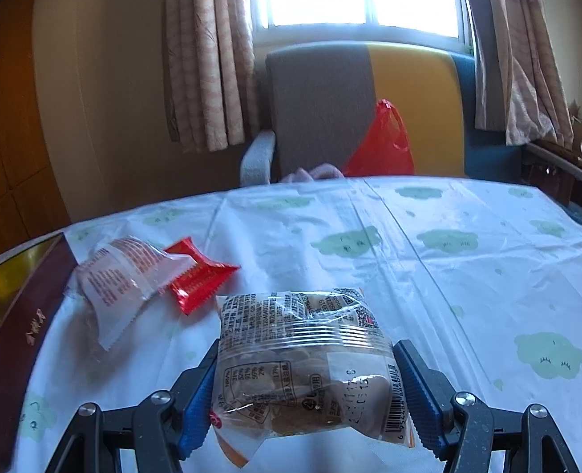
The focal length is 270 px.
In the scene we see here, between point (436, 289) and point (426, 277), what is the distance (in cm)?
1.5

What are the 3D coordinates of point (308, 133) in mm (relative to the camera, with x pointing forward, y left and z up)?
(941, -56, 375)

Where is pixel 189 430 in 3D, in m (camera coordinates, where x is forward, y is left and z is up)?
(0.060, 0.031, -0.054)

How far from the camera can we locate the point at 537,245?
21.5cm

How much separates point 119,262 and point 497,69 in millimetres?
1345

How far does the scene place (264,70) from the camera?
97.4 cm

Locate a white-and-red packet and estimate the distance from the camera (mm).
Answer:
(123, 280), 167 mm

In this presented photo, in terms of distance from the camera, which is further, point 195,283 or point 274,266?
point 274,266

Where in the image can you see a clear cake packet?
[301,360]

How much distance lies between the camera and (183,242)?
266 mm

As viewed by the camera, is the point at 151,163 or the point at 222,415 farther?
the point at 151,163

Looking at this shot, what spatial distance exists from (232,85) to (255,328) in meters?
1.044

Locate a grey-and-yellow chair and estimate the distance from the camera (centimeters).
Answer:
(359, 106), 89.9 centimeters

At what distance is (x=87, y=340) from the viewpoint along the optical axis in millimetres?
175

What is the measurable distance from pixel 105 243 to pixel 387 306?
36.5 cm

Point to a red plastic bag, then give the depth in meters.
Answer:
(381, 146), 0.586 meters

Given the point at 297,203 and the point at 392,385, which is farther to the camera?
the point at 297,203

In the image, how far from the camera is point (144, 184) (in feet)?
4.363

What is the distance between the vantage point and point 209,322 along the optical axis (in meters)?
0.186

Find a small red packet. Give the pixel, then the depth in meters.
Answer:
[199,280], 0.212 meters

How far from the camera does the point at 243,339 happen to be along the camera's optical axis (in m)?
0.093

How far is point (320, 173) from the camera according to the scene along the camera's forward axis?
62.1 centimetres
